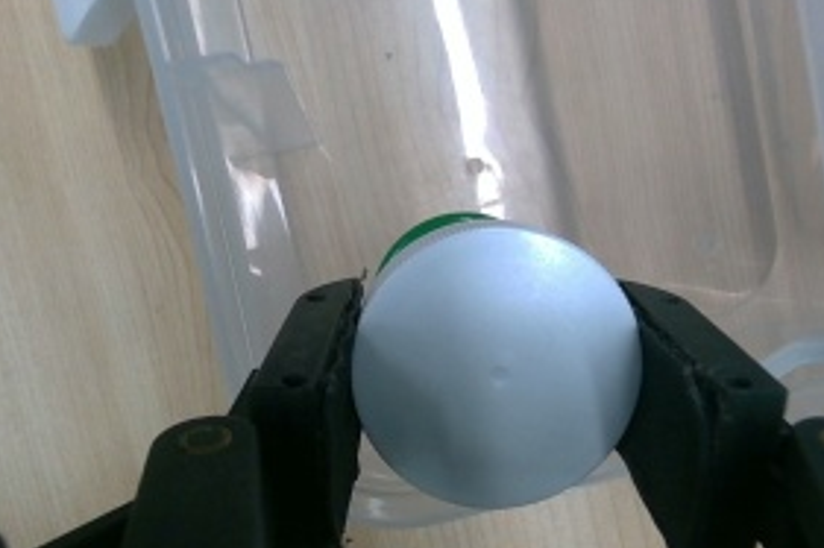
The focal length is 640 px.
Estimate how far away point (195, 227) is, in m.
0.22
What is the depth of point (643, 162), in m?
0.23
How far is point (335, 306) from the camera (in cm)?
9.5
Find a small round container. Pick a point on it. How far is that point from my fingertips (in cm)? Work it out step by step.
Where the fingertips would meet: at (480, 326), depth: about 11.2 cm
Small round container: at (494, 382), depth: about 8.6 cm
Ahead = object depth - fingertip depth = 8.6 - 11.2 = -2.6 cm
Right of the fingertips: about 0.0 cm
Down from the fingertips: about 0.6 cm
Total distance = sqrt(ahead^2 + right^2 + down^2) = sqrt((-2.6)^2 + 0.0^2 + 0.6^2) = 2.7 cm
